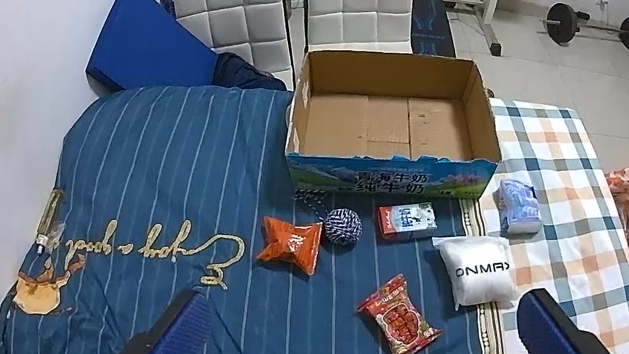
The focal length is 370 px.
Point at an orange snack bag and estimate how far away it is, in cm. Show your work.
Location: (290, 245)
Opposite edges: (265, 240), (318, 249)
Size in the image = sqrt((318 - 265)**2 + (249 - 240)**2) = 54 px
Physical size ~ 6.9 cm
Depth = focal length * physical size / size in the image = 370 * 6.9 / 54 = 47.3 cm
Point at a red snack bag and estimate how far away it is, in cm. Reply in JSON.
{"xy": [400, 319], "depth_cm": 43.6}
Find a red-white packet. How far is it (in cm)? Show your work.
Location: (408, 220)
Opposite edges: (377, 224), (435, 220)
Size in the image = sqrt((435 - 377)**2 + (224 - 220)**2) = 58 px
Physical size ~ 8.1 cm
Depth = focal length * physical size / size in the image = 370 * 8.1 / 58 = 51.7 cm
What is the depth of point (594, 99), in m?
1.960
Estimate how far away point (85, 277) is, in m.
0.429
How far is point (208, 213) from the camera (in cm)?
48.0
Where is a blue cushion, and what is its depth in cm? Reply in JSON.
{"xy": [141, 45], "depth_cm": 75.6}
